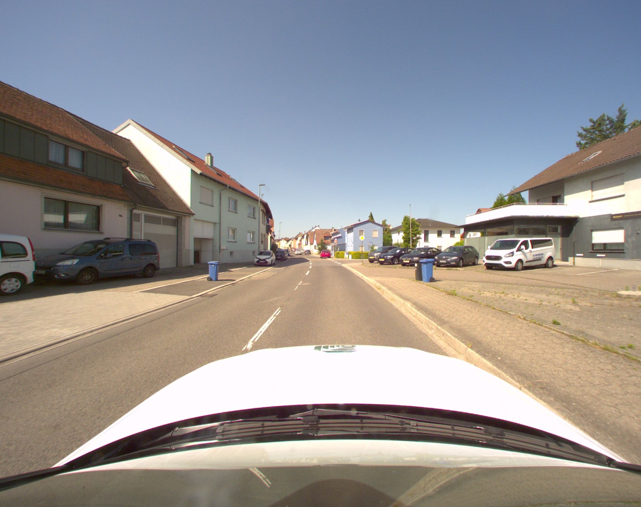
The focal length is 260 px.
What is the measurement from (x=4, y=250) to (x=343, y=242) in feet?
164

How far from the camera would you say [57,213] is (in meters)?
11.7

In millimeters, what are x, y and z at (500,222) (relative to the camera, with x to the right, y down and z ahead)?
(14680, -2483, 20160)

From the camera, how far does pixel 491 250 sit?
15773 millimetres

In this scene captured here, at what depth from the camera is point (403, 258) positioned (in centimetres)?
1927

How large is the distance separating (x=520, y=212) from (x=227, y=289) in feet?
68.4

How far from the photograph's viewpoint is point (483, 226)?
890 inches

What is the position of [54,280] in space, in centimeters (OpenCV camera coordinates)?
(-943, 94, 954)

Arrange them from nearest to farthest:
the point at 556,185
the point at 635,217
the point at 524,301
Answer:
the point at 524,301, the point at 635,217, the point at 556,185

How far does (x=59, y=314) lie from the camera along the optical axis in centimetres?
621

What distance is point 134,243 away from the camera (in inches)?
481

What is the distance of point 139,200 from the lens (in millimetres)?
14917

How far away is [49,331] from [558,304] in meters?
10.3

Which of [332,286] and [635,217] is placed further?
[635,217]

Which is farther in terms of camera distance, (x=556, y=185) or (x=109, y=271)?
(x=556, y=185)

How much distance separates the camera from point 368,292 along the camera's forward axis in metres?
9.00

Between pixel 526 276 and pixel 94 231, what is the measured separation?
20.7m

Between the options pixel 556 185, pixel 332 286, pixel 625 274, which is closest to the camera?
pixel 332 286

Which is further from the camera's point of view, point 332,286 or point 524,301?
point 332,286

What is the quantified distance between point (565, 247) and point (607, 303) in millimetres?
17582

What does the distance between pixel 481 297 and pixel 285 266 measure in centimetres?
1929

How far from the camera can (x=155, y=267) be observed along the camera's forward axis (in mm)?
13349

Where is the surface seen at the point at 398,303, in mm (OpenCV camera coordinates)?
(2122, 1343, 6930)
